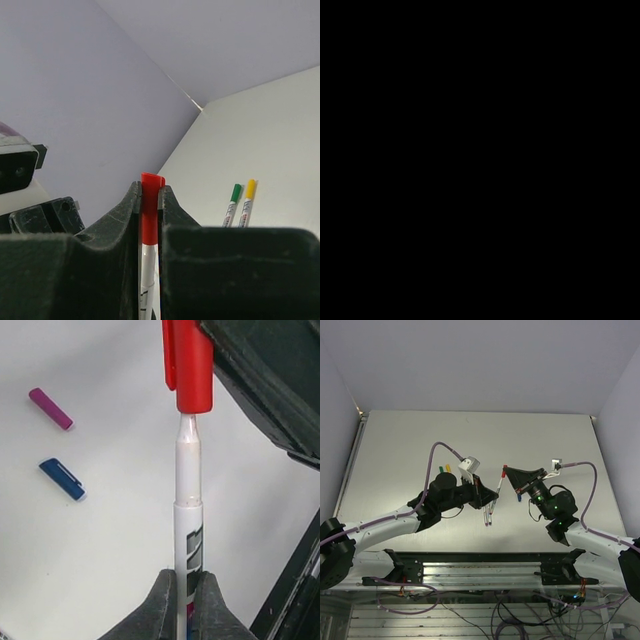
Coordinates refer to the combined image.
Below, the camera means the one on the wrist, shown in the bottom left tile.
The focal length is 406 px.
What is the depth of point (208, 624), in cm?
9.5
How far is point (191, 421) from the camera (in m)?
0.125
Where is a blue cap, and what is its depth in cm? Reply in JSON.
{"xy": [62, 479], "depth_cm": 33.8}
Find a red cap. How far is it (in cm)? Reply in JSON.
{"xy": [187, 346], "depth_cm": 11.3}
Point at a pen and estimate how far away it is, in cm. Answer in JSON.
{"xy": [189, 526], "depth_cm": 13.4}
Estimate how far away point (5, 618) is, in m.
0.281
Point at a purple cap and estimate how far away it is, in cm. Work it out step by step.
Location: (51, 409)
Opposite edges: (32, 390), (69, 428)
Span in pixels = √((69 − 32)² + (428 − 390)²) = 53 px
Real span ≈ 4.4 cm
Depth = focal length × real span / span in pixels = 406 × 4.4 / 53 = 33.7 cm
